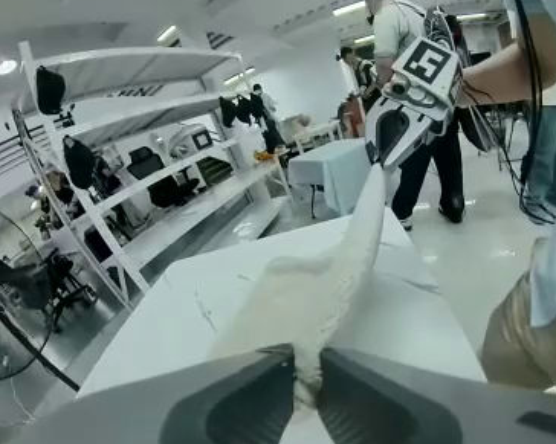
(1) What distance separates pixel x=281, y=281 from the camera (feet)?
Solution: Depth: 1.4 ft.
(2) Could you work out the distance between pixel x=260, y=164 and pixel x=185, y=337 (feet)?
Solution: Roughly 8.6 ft in a straight line.
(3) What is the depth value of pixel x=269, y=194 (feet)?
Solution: Approximately 10.9 ft.
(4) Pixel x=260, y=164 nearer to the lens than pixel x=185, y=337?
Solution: no
